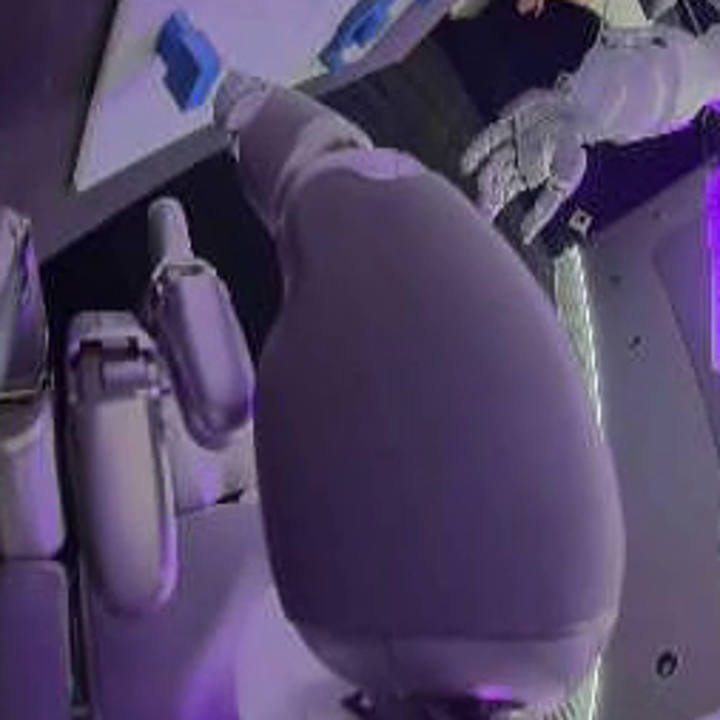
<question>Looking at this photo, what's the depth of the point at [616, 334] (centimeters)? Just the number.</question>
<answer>191.0</answer>
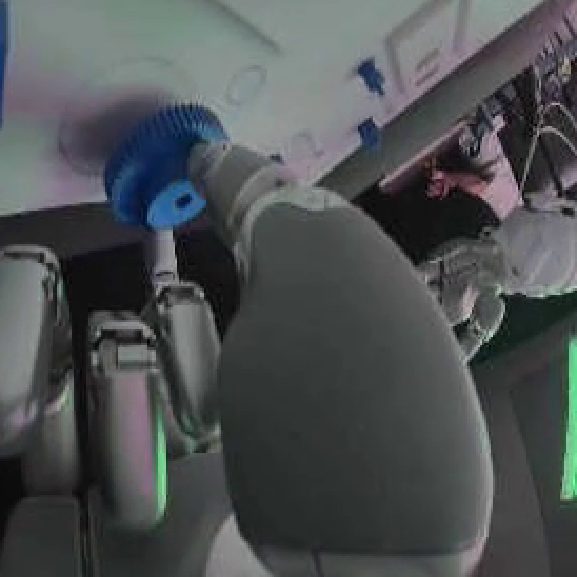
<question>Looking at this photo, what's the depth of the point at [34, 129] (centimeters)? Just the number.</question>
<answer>7.0</answer>
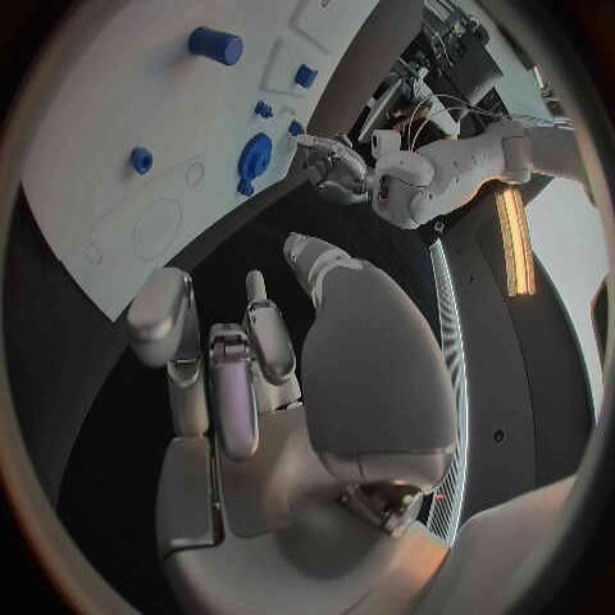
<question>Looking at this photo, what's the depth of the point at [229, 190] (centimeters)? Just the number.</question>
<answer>22.2</answer>
